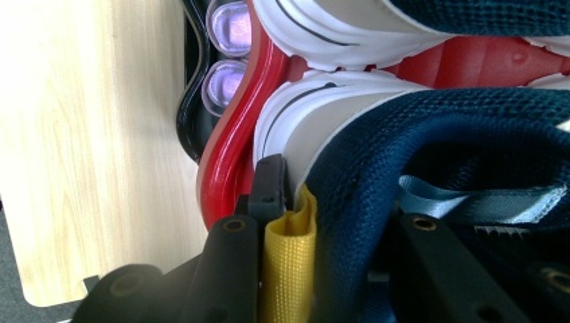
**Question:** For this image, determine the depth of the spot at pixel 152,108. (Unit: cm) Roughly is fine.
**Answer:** The depth is 42 cm.

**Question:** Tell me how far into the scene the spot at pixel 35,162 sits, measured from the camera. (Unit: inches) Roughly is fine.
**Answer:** I'd say 15 in.

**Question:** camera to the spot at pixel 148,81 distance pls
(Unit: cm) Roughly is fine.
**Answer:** 40 cm.

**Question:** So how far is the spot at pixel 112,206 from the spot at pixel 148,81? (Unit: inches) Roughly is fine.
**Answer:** About 8 in.

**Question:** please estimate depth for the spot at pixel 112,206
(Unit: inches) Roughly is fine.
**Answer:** Around 17 in.

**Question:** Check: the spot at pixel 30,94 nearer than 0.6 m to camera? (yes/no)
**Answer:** Yes

